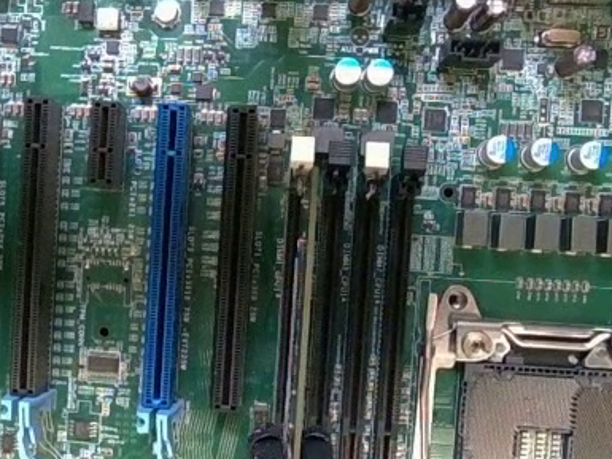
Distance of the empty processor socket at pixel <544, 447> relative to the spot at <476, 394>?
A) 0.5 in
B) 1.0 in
B)
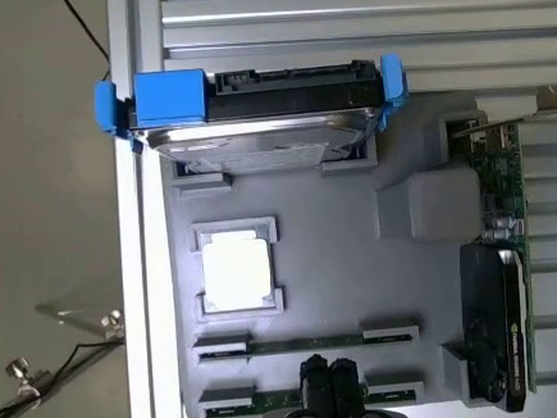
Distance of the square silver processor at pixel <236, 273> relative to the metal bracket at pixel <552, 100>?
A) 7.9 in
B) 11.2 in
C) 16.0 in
A)
